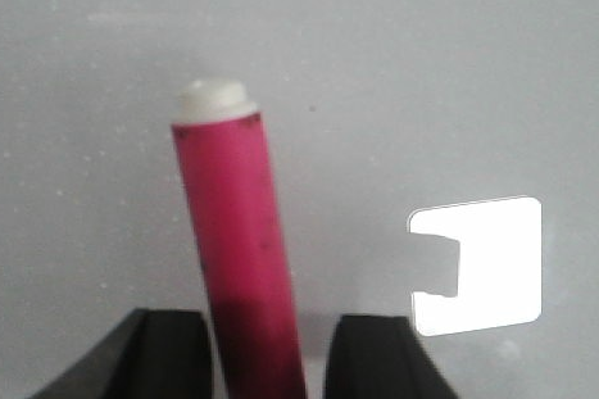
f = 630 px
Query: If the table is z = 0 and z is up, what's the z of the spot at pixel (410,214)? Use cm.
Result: 0.0cm
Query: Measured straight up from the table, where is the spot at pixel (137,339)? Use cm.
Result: 3.7cm
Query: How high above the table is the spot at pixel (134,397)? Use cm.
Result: 5.1cm
